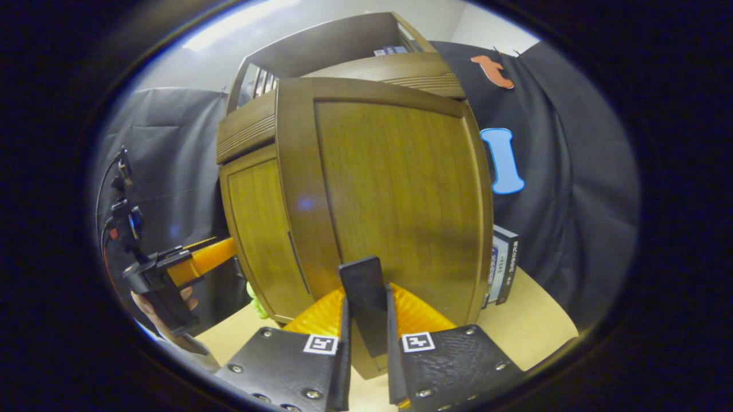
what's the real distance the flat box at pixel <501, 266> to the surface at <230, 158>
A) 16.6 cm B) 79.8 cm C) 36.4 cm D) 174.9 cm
B) 79.8 cm

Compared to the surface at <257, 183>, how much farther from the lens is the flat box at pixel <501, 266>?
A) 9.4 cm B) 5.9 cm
A) 9.4 cm

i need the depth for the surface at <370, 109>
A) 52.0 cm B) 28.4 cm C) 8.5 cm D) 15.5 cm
D) 15.5 cm

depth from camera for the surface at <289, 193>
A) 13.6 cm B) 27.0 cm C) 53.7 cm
A) 13.6 cm

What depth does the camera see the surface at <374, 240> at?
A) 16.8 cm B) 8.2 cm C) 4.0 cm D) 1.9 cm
A) 16.8 cm

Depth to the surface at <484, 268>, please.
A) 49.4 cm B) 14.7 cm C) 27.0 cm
C) 27.0 cm

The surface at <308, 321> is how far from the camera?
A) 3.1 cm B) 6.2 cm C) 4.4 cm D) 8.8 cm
D) 8.8 cm

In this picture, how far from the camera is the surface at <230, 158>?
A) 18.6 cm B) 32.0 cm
B) 32.0 cm

